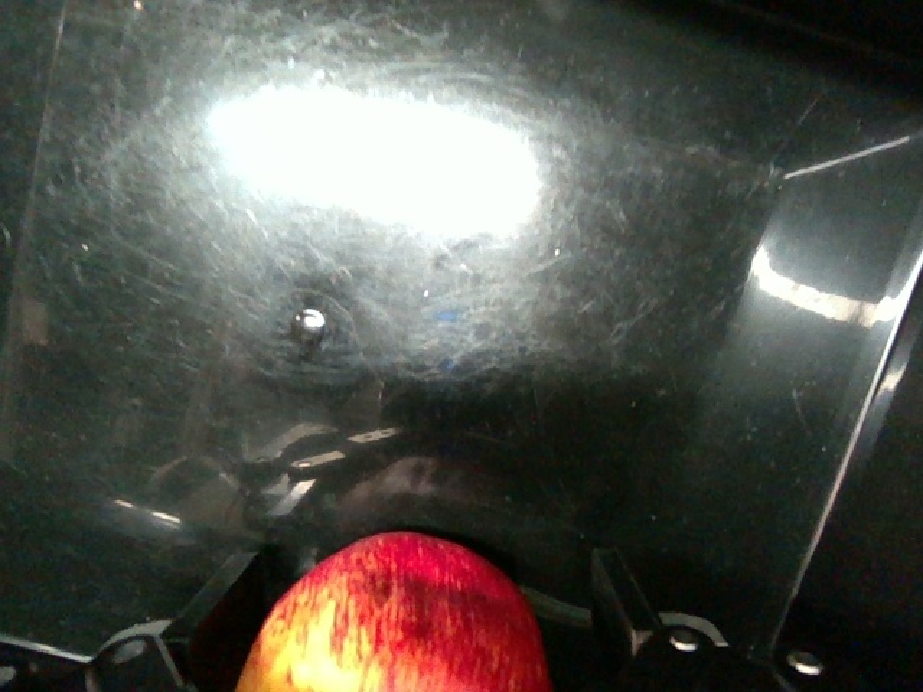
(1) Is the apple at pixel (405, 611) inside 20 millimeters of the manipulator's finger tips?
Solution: No.
